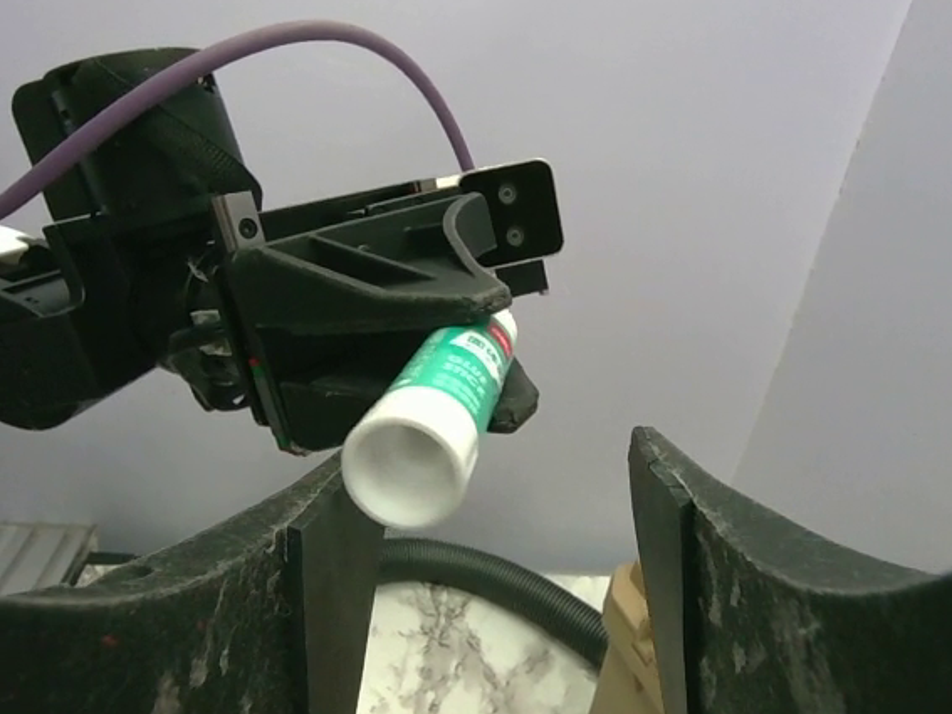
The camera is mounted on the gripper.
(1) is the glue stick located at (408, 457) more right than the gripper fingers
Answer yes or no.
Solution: no
